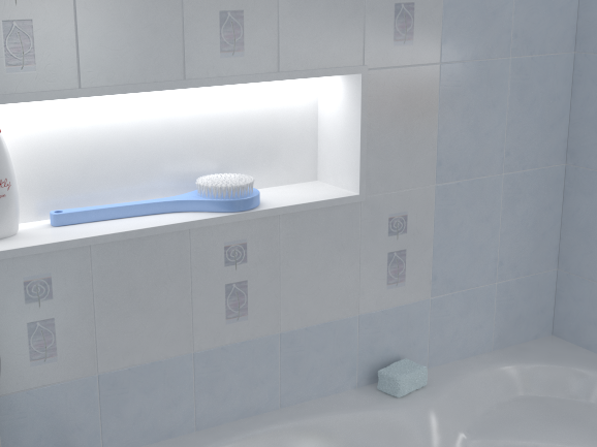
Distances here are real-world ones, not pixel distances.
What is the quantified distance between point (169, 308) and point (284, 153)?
0.57 metres

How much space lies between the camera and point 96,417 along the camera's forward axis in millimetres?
2166

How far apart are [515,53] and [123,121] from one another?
1.13 metres

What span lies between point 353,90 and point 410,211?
0.39 m

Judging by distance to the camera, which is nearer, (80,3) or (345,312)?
(80,3)

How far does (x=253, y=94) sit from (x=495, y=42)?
0.69m

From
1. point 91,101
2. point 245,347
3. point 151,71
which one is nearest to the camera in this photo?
point 151,71

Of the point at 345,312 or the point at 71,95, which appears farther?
the point at 345,312

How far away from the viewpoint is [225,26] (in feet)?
6.95

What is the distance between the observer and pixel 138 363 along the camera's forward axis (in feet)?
7.21

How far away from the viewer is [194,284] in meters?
2.23

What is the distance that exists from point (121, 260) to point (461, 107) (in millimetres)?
1052

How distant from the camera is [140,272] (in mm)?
2143

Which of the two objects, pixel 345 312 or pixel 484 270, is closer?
pixel 345 312

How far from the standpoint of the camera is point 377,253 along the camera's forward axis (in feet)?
8.28

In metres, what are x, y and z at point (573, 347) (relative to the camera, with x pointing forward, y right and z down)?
(2.89, 0.84, 0.38)

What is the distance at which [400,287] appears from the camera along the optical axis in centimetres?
260

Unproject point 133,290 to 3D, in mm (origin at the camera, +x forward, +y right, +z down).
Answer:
(2143, -390, 159)

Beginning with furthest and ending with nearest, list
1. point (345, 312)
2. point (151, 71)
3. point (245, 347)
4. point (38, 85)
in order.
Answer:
point (345, 312)
point (245, 347)
point (151, 71)
point (38, 85)

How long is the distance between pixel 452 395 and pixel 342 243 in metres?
0.55

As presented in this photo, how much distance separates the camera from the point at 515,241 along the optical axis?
2801mm

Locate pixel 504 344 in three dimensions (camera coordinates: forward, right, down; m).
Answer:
(2.88, 0.63, 0.37)

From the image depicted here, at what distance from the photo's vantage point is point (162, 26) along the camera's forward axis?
6.67 ft
